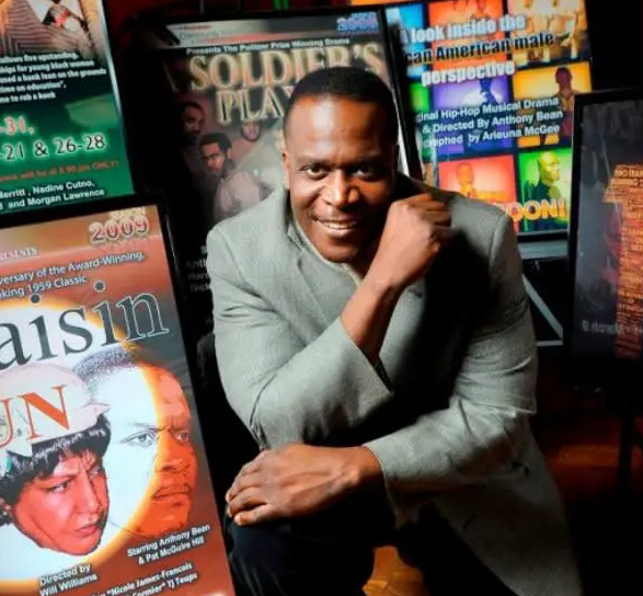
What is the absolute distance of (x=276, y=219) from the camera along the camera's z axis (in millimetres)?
1451

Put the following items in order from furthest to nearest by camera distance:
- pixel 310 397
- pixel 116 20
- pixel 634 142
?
pixel 116 20 > pixel 634 142 > pixel 310 397

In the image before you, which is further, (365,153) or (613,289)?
(613,289)

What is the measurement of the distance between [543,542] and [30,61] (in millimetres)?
1446

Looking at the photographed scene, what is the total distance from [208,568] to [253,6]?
2315mm

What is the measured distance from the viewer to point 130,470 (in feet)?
5.10

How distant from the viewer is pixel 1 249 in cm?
145

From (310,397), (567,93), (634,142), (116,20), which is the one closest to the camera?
(310,397)

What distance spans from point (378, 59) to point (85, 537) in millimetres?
1609

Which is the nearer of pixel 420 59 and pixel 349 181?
pixel 349 181

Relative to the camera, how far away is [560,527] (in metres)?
1.46

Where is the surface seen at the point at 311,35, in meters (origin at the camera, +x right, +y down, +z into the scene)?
(-0.03, -0.78, 2.32)

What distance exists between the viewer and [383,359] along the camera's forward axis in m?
1.40

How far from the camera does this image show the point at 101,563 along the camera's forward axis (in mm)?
1534

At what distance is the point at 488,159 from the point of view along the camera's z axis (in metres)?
2.49

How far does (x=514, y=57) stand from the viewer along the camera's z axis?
2438 mm

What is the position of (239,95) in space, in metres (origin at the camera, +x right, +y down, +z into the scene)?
(-0.23, -0.58, 2.24)

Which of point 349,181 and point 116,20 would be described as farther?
point 116,20

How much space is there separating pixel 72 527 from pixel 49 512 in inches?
2.1

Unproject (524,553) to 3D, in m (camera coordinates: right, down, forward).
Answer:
(0.35, 0.44, 1.42)

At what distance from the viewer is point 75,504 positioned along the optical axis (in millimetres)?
1507

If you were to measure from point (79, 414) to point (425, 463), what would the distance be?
661 millimetres

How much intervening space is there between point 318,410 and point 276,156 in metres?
1.15
